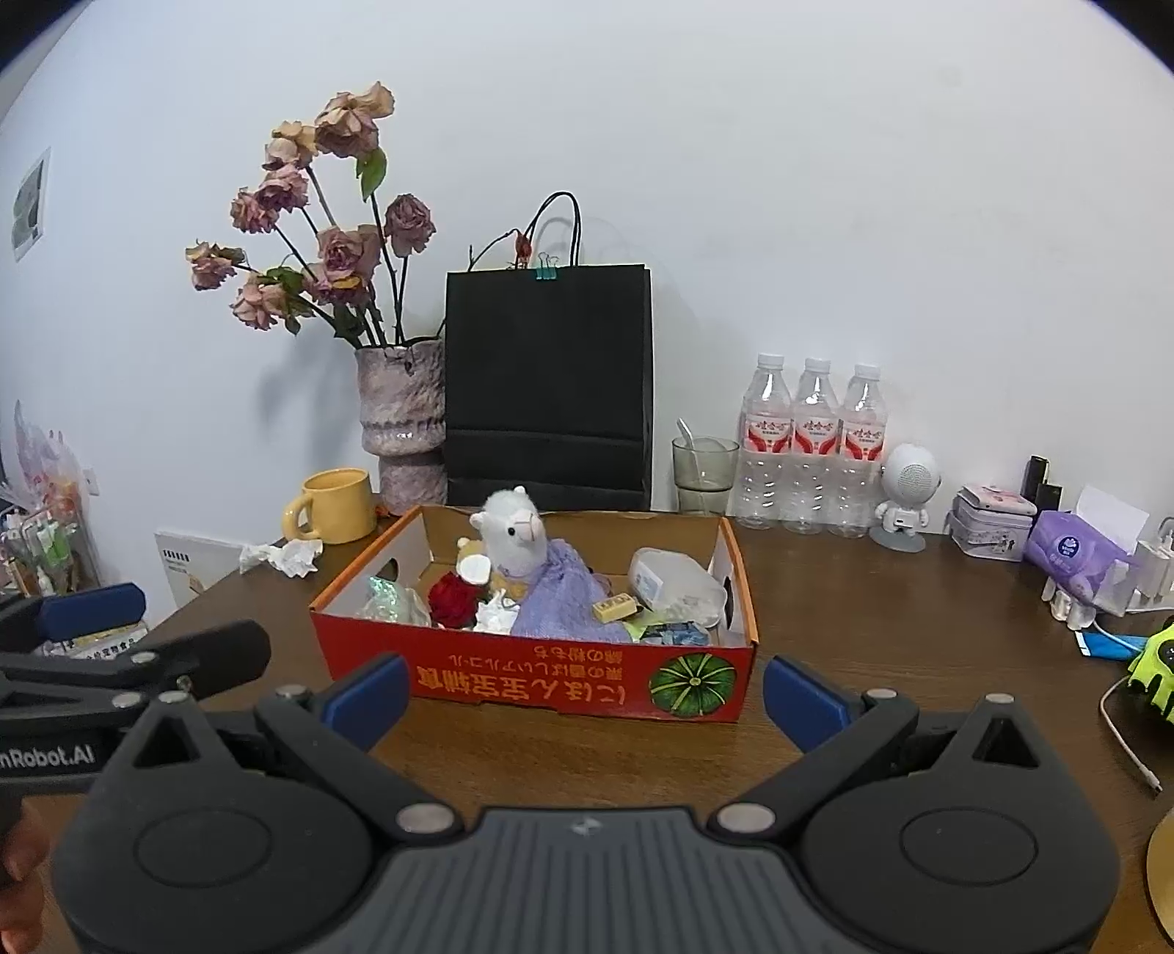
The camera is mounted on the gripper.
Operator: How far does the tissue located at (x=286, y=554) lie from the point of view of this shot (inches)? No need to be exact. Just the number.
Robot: 23
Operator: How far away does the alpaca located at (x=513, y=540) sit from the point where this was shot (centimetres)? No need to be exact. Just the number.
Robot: 45
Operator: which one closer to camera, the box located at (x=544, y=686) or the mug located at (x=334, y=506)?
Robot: box
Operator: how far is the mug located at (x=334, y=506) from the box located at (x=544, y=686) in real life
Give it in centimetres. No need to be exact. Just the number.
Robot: 42
